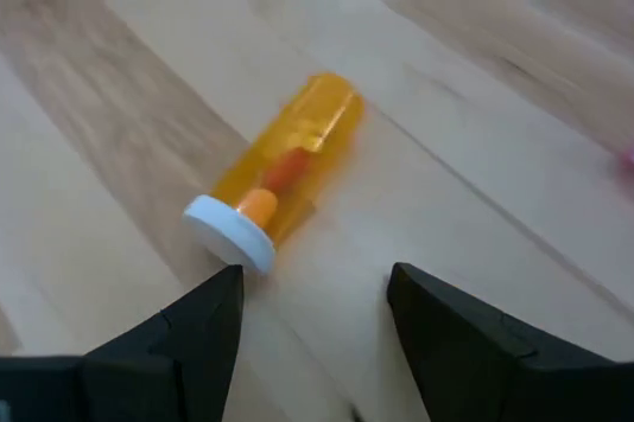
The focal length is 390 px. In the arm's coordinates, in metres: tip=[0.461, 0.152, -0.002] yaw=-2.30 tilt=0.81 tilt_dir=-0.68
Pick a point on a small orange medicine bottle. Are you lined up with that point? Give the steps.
Small orange medicine bottle: at (285, 167)
Spot straight below the gripper: (321, 283)
Offset right in the image ≈ -0.010 m
Offset up in the image ≈ 0.030 m
Image right, in the arm's axes = (cos(yaw), sin(yaw)) = (cos(-2.30), sin(-2.30)) = (-0.666, -0.746)
Image up, in the arm's axes = (-sin(yaw), cos(yaw)) = (0.746, -0.666)
Move = offset right × image right + offset up × image up = -0.010 × (-0.666, -0.746) + 0.030 × (0.746, -0.666) = (0.029, -0.013) m
Goal = tip + move = (0.461, 0.152) + (0.029, -0.013) = (0.490, 0.139) m
Length of the move = √(0.029² + (-0.013)²) = 0.032 m
Lined up (within 0.02 m)? 0.032 ≥ 0.02, so no
